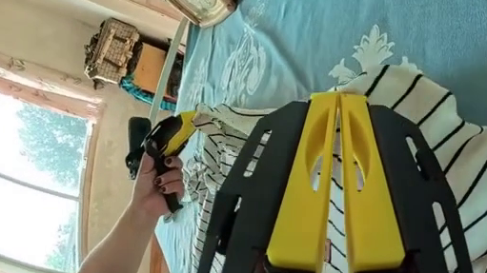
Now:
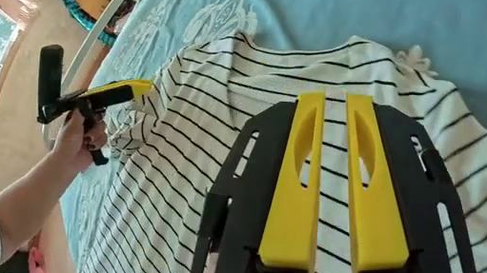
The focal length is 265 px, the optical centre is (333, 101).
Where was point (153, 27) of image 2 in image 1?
[199, 85]
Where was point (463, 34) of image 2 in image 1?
out of view
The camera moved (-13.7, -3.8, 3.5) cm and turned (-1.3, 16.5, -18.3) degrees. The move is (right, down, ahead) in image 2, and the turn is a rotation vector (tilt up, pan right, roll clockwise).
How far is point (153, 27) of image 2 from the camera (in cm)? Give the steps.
Same point in image 1: (199, 85)
Lens distortion: too large to triangulate
Depth by eye: about 83.2 cm
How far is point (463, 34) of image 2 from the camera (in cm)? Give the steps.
Same point in image 1: out of view, so can't triangulate
Depth by eye: about 34.7 cm
